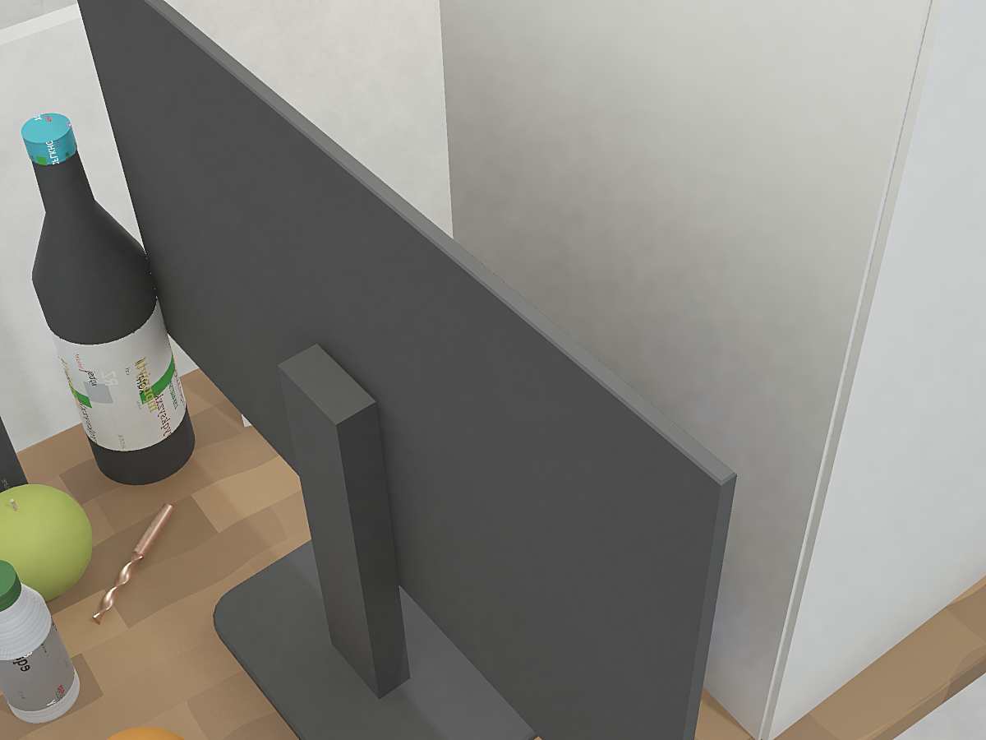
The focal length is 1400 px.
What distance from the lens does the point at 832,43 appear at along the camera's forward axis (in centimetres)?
55.5

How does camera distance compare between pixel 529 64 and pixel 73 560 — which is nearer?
pixel 529 64

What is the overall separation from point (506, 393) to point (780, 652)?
1.041 feet

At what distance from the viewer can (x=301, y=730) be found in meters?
0.898

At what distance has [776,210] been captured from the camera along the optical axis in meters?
0.632

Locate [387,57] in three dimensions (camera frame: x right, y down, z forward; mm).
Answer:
(-97, -287, 1292)

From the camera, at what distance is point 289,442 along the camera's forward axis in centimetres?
89.1

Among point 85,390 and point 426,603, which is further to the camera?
point 85,390

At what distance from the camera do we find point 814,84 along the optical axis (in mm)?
574

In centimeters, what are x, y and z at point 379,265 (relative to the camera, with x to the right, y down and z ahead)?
(-5.2, -4.8, 64.3)

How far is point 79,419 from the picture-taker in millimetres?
1344

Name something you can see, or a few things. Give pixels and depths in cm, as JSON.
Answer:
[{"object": "bottle", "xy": [104, 319], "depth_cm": 93.1}]

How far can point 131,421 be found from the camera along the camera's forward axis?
1002 millimetres

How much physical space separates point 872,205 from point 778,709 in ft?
1.317

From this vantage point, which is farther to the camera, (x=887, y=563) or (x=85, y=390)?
(x=85, y=390)

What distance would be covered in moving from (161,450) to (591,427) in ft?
1.842

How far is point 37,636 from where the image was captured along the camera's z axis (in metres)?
0.863

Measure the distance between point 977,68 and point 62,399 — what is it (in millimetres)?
980
